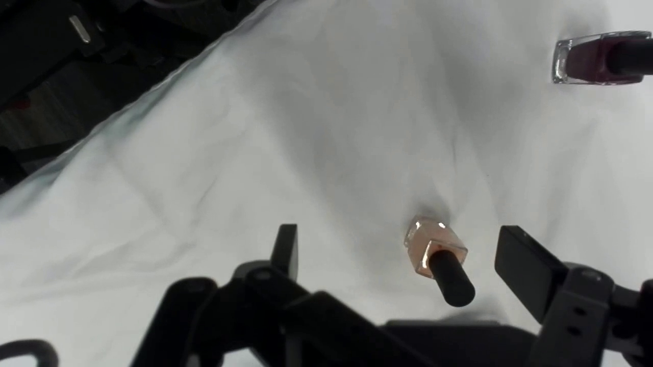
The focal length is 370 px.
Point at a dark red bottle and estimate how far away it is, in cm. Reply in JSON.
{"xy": [592, 60], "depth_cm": 21.4}
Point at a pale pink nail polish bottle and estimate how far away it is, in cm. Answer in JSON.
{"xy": [436, 244], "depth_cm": 24.3}
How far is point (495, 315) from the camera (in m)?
0.299
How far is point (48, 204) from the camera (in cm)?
27.6
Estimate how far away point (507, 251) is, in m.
0.152
